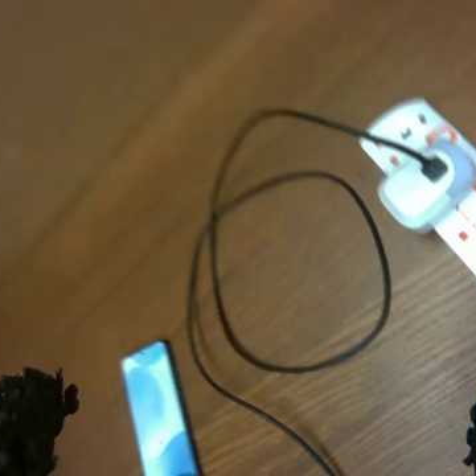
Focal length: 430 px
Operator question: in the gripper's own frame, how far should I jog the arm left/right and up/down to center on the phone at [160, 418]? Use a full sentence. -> The in-plane displacement from the gripper axis to the phone at [160, 418] amounts to 12.5 centimeters to the left and 30.5 centimeters down.
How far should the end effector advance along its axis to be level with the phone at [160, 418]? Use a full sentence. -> Along where the gripper points, the separation between its tips and the phone at [160, 418] is 27.1 centimeters.
